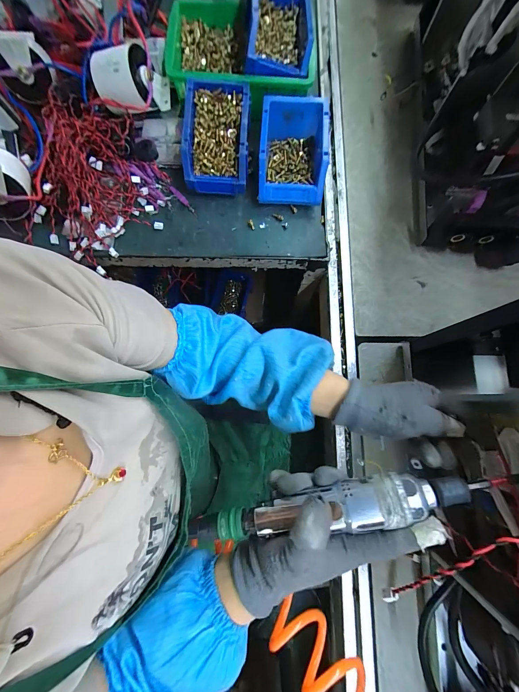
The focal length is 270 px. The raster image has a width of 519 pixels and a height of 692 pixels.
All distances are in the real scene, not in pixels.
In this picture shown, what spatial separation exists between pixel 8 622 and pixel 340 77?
901 mm

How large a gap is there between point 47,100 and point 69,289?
1.682ft

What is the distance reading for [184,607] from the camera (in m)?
0.244

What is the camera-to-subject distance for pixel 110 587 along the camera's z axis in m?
0.193

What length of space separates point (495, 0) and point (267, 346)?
0.504m

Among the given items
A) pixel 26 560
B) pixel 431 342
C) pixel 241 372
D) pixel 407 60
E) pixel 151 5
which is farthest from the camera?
pixel 407 60

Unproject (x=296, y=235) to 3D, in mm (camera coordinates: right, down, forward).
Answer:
(64, -194, 474)

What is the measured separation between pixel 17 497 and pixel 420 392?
0.335 meters

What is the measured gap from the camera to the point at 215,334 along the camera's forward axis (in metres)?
0.321

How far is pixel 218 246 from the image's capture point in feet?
1.564

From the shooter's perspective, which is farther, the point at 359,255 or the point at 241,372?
the point at 359,255

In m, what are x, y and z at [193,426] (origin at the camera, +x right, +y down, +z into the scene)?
(-0.067, 0.082, 0.276)

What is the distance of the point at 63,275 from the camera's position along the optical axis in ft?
0.666

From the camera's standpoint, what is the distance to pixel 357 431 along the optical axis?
0.981ft

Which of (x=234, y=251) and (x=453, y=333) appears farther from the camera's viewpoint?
(x=234, y=251)

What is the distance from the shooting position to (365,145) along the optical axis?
20.88 inches

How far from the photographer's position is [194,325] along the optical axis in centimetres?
30.9

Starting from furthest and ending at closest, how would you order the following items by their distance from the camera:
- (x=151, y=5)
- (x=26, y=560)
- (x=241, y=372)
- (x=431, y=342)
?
(x=151, y=5) > (x=431, y=342) > (x=241, y=372) > (x=26, y=560)

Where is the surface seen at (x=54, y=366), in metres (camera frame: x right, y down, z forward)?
(-0.139, 0.014, 0.183)

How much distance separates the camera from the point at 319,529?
0.202 metres

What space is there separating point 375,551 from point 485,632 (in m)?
0.311

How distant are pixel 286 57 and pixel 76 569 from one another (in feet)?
2.427

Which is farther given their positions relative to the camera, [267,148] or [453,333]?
[267,148]
